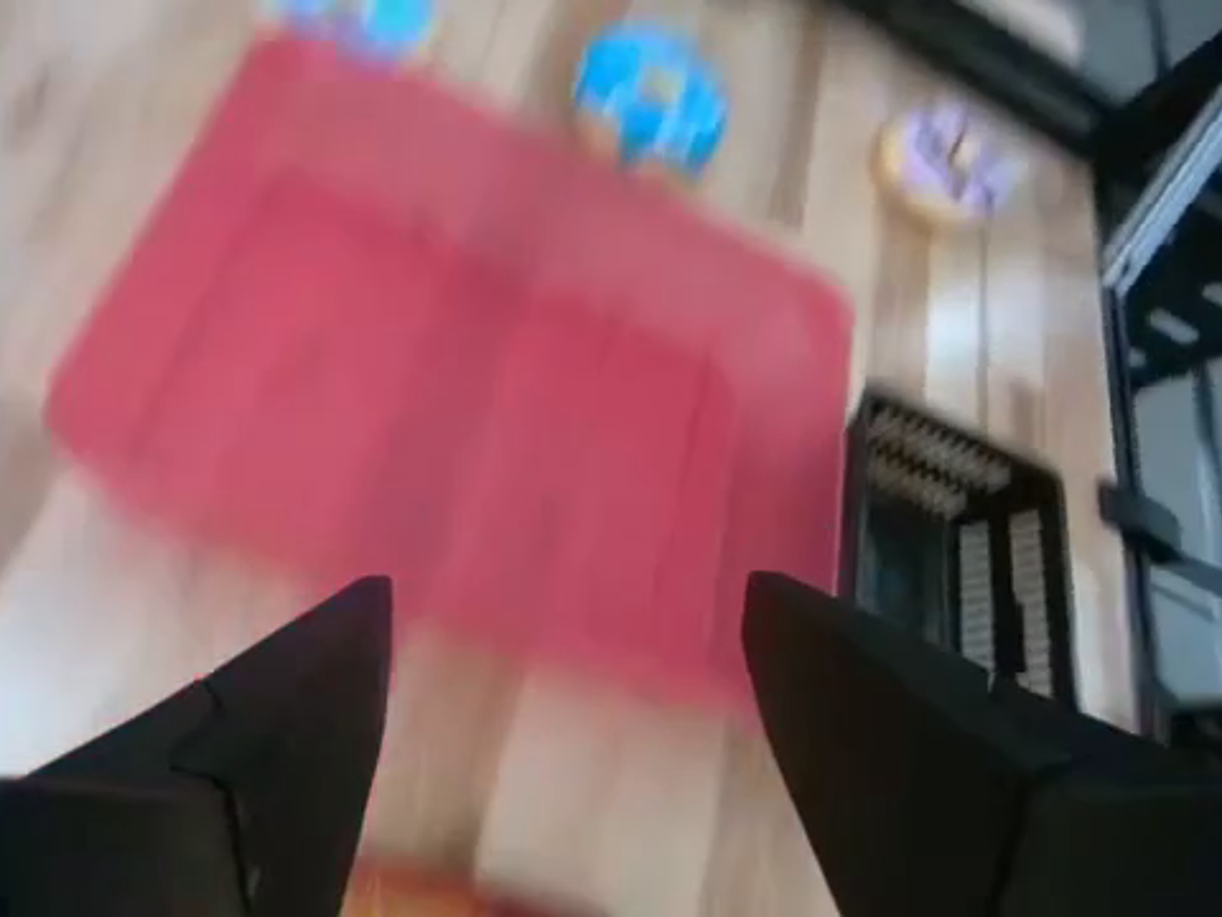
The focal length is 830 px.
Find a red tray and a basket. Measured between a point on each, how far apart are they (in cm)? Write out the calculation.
Red tray: at (439, 370), depth ≈ 33.9 cm
Basket: at (953, 561), depth ≈ 39.8 cm
Difference across the image ≈ 25.9 cm
Depth difference = 39.8 - 33.9 = 5.9 cm
Straight-line distance = √(difference across the image² + depth difference²) = √(25.9² + 5.9²) = 26.6 cm
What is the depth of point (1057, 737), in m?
0.06
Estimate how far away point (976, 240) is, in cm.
51.5
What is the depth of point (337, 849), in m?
0.08
